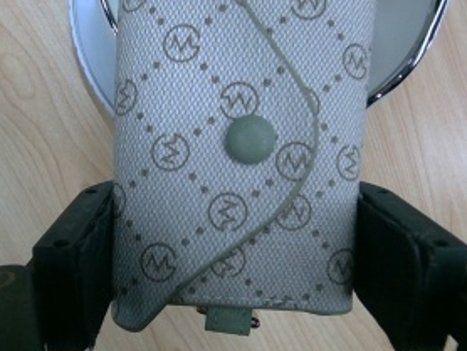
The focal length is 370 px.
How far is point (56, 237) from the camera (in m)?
0.069
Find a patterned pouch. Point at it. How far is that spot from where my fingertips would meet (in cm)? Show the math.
Where the fingertips would meet: pixel (229, 202), depth: about 11.2 cm
Patterned pouch: pixel (241, 138), depth: about 7.8 cm
Forward = object depth - fingertip depth = 7.8 - 11.2 = -3.4 cm
Right of the fingertips: about 0.0 cm
Down from the fingertips: about -1.6 cm
Distance = sqrt(forward^2 + right^2 + down^2) = sqrt((-3.4)^2 + 0.0^2 + (-1.6)^2) = 3.8 cm
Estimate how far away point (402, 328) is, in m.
0.071
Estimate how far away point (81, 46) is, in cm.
18.6
